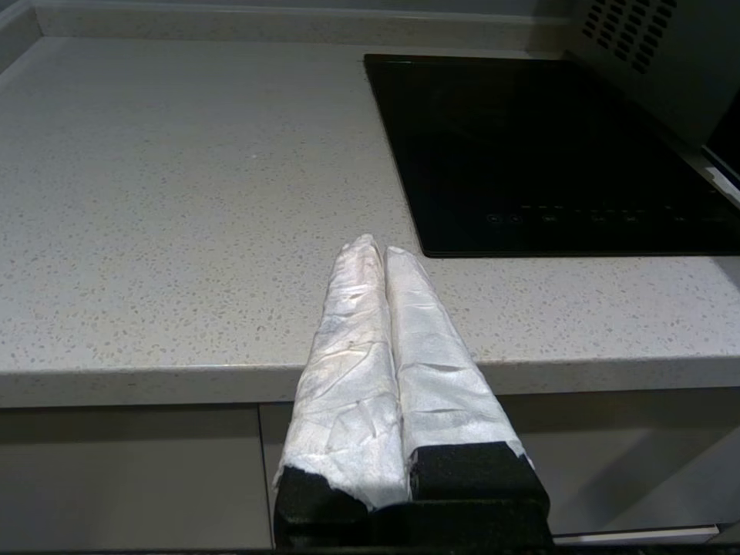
Q: how far between pixel column 683, row 343 and pixel column 90, row 48
[centimeters] Answer in a sentence.
A: In the real scene, pixel column 683, row 343 and pixel column 90, row 48 are separated by 82.3 centimetres, point to point.
Q: Work out how far pixel column 90, row 48 is from the camera's viewpoint. [centimeters] Answer in a sentence.
A: The distance from the camera to pixel column 90, row 48 comes out to 71.5 centimetres.
Q: State how much farther from the camera pixel column 600, row 41 is than pixel column 492, row 273. [centimeters] Answer in a sentence.
A: The front-to-back separation from pixel column 492, row 273 back to pixel column 600, row 41 is 30.0 centimetres.
Q: Give me the range from the camera to pixel column 683, row 343. [centimeters] Answer in a sentence.
A: Pixel column 683, row 343 sits 37.9 centimetres from the camera.
Q: Check whether the distance from the camera to pixel column 242, row 103 is below 40 centimetres.
A: no
Q: Work out how far pixel column 600, row 41 is from pixel column 384, row 211. [centimeters] Answer in a sentence.
A: In the real scene, pixel column 600, row 41 and pixel column 384, row 211 are separated by 47.6 centimetres, point to point.
Q: camera to pixel column 27, row 401 distance pls
[centimeters] Answer in a sentence.
A: Pixel column 27, row 401 has a depth from the camera of 32.2 centimetres.
Q: What is the distance between pixel column 242, row 103 and pixel column 27, row 401, measured point to point? [centimeters] Answer in a sentence.
A: In the real scene, pixel column 242, row 103 and pixel column 27, row 401 are separated by 42.4 centimetres, point to point.
